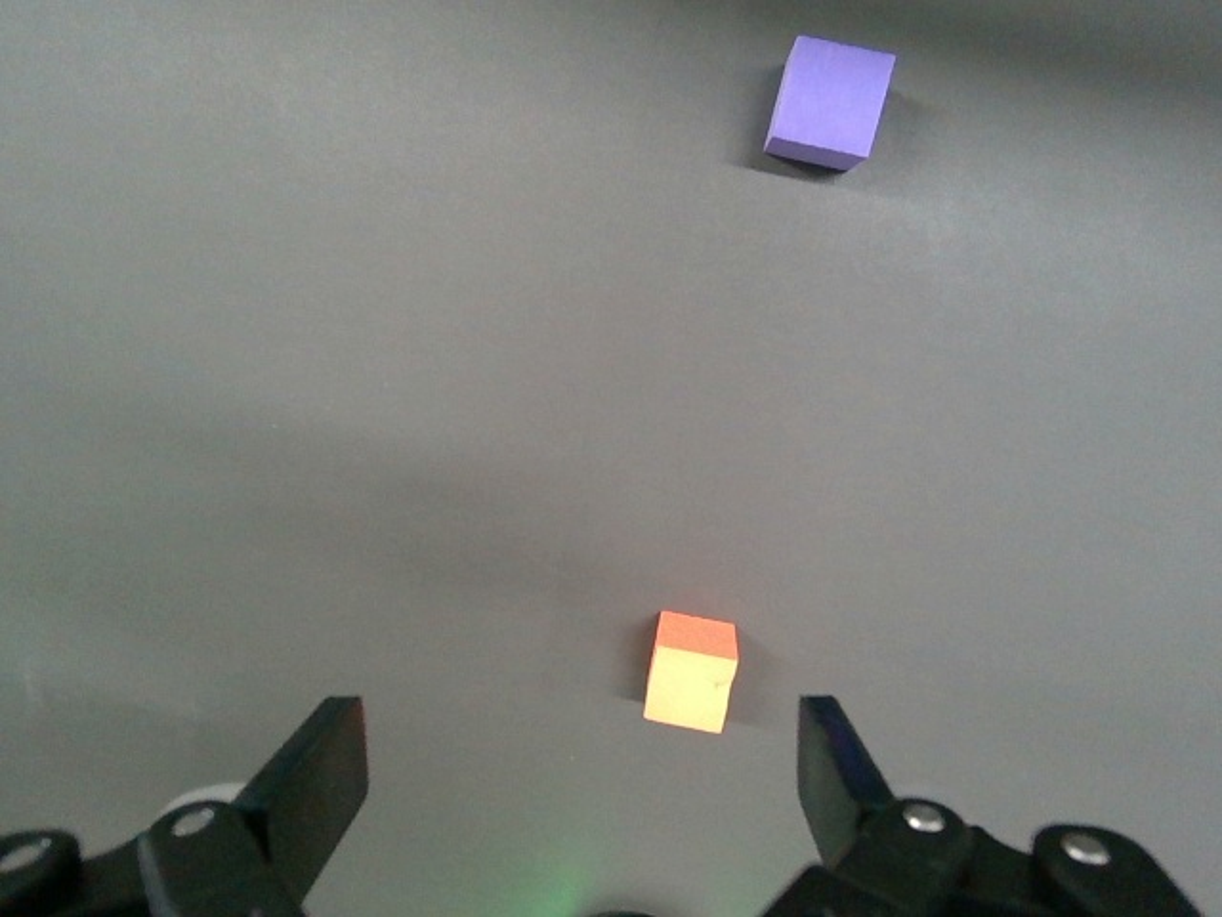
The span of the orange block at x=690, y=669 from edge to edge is 63 mm.
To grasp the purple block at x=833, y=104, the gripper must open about 65 mm.
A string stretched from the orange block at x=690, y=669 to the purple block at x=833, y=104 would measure 390 mm.
